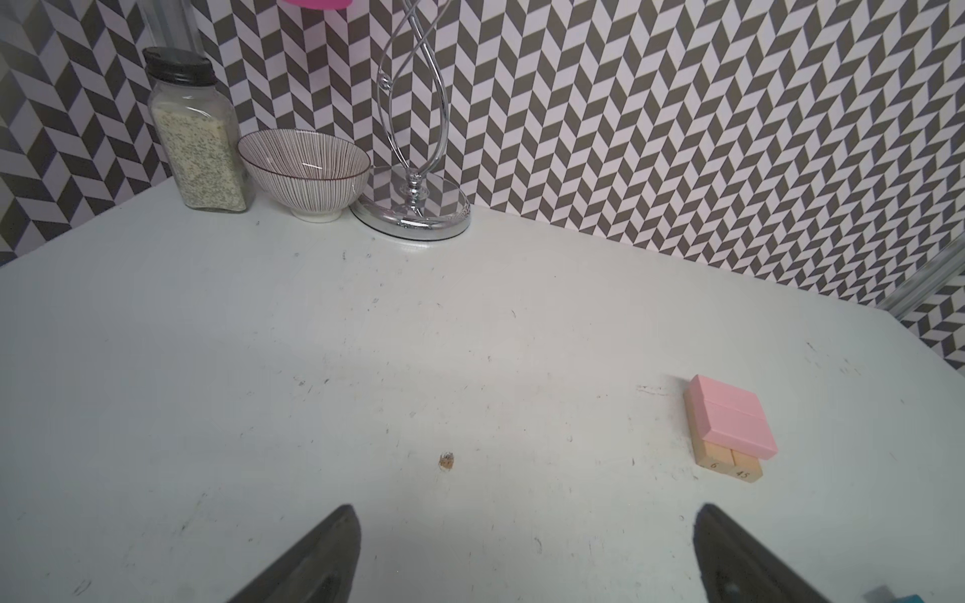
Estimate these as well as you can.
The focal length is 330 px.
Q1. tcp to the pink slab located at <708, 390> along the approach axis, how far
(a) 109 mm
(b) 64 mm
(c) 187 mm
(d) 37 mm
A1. (c) 187 mm

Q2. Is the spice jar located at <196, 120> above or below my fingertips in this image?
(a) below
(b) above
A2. (b) above

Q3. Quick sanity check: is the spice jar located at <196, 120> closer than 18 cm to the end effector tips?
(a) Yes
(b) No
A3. (b) No

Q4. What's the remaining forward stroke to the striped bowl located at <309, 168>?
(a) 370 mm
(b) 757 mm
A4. (a) 370 mm

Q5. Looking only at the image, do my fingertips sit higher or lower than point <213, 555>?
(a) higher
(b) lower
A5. (a) higher

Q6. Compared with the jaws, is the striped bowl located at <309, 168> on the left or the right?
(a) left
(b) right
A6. (a) left

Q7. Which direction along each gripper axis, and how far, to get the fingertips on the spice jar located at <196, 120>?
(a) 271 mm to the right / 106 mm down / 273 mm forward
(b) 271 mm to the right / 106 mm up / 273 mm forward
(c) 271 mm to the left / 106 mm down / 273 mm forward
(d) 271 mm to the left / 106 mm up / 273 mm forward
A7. (d) 271 mm to the left / 106 mm up / 273 mm forward

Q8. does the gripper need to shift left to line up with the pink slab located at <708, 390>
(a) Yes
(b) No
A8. (b) No

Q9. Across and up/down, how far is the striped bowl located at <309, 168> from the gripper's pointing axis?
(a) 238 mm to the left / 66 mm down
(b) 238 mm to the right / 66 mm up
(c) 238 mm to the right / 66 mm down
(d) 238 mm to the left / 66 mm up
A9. (d) 238 mm to the left / 66 mm up

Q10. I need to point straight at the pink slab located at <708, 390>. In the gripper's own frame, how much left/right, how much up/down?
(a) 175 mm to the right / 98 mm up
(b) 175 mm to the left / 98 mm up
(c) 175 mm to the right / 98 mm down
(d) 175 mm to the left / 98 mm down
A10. (c) 175 mm to the right / 98 mm down

